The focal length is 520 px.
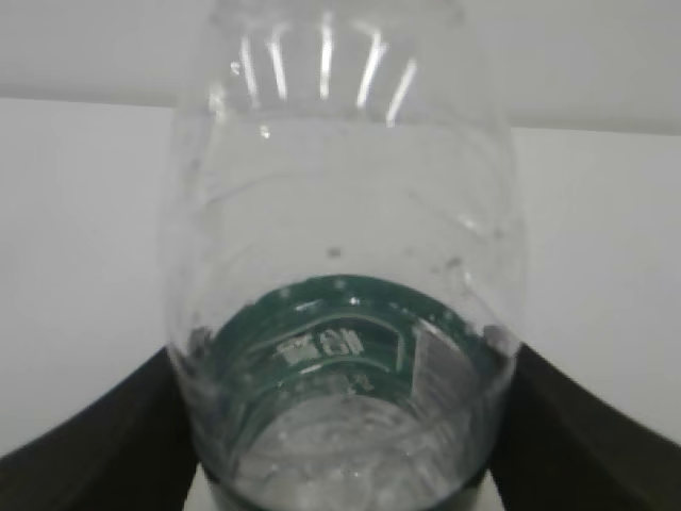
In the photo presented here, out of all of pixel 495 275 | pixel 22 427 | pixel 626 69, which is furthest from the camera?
pixel 626 69

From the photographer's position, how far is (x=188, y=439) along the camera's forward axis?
0.104m

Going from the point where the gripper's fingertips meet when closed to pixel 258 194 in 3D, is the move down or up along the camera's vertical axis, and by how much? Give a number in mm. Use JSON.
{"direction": "up", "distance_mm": 52}

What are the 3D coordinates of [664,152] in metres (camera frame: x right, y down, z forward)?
(0.218, -0.057, 0.357)

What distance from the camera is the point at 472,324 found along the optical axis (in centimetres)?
24.1

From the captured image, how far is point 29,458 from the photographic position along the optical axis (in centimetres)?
7.1

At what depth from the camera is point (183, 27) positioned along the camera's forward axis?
0.387 metres

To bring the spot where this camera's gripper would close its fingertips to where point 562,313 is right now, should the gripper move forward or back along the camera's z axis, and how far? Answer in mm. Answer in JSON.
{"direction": "forward", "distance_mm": 117}

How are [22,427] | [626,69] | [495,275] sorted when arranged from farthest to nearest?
[626,69]
[495,275]
[22,427]

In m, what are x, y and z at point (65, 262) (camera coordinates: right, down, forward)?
(-0.147, 0.014, 0.279)

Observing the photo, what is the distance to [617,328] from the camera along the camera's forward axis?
23.0 cm

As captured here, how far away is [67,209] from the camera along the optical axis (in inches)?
12.63

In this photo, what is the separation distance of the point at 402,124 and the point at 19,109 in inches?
12.60

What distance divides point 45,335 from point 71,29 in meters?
0.271

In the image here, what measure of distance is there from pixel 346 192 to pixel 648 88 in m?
0.225

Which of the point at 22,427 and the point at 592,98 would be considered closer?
the point at 22,427

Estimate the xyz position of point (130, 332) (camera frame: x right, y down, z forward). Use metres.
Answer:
(-0.096, 0.043, 0.237)

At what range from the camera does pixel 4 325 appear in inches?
9.55

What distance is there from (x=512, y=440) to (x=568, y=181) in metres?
0.269

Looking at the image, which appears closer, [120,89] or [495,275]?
[495,275]

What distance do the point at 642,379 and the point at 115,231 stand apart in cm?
27.2

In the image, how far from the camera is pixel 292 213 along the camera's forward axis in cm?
31.2

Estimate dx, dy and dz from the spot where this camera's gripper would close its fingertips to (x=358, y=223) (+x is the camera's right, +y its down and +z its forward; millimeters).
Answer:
(10, -33, 182)

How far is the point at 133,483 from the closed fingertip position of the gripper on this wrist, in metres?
0.053

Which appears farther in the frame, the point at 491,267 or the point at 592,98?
the point at 592,98

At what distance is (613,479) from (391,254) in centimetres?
21.9

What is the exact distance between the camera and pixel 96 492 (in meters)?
0.068
